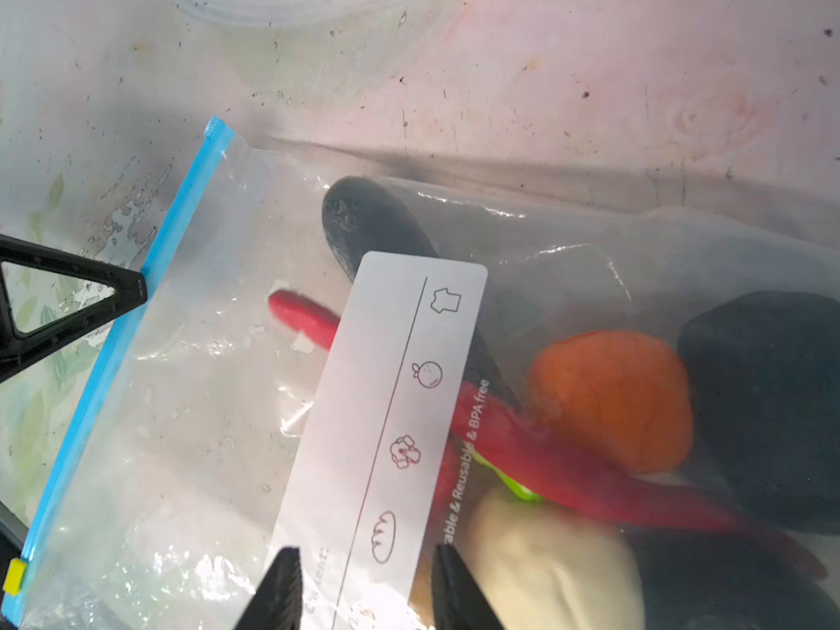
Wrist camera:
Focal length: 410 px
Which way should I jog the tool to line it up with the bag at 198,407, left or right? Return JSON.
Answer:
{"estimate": "left"}
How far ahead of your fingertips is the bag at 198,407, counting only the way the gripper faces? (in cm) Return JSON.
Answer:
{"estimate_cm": 17.0}
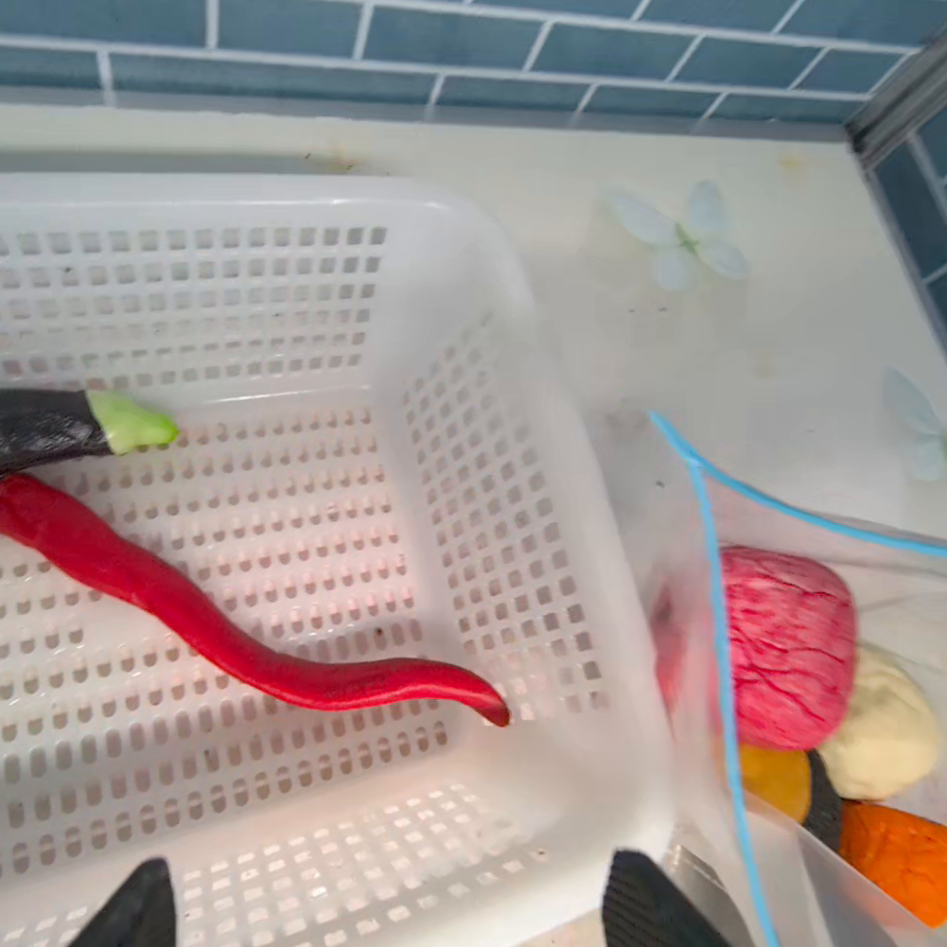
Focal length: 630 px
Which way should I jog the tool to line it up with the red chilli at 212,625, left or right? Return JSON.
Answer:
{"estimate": "left"}
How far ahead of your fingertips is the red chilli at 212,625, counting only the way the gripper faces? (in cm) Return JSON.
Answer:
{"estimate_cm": 16.9}
